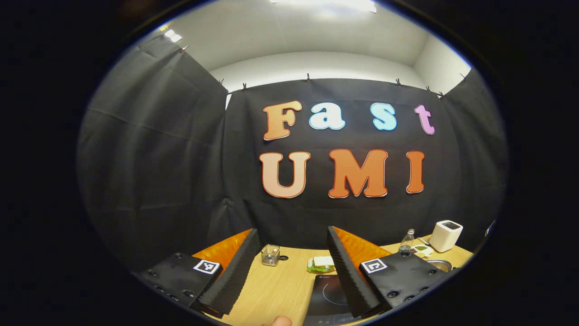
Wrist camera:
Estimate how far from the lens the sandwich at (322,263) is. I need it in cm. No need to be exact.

50

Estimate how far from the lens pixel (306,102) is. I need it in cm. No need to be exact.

93

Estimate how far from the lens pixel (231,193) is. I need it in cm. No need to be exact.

92

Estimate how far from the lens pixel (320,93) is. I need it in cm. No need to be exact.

92

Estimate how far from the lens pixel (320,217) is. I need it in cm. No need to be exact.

78

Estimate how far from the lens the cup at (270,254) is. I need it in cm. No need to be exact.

55

